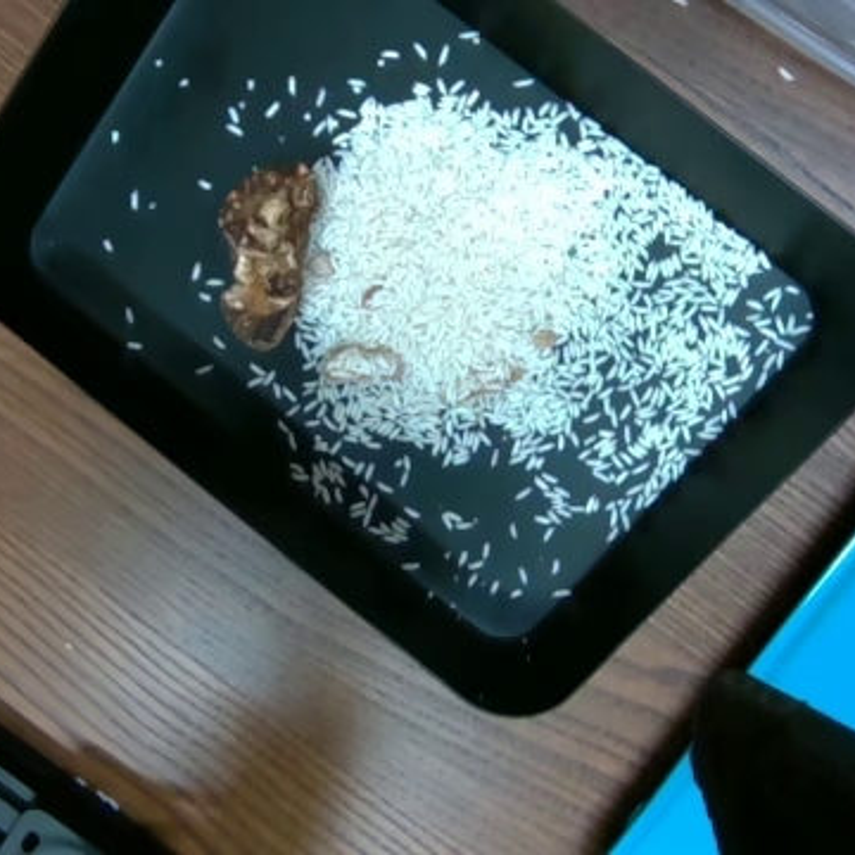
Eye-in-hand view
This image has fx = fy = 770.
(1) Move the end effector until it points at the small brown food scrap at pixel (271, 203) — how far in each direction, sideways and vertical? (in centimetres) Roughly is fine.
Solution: Left by 2 cm / up by 3 cm
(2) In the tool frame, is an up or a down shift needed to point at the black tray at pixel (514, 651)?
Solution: Down
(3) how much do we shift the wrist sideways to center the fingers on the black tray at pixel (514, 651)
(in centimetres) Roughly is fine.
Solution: Right by 7 cm
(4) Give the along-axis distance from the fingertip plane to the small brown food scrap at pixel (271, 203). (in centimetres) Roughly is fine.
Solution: 19 cm
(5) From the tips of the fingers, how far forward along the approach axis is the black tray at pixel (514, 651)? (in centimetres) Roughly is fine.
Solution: 15 cm
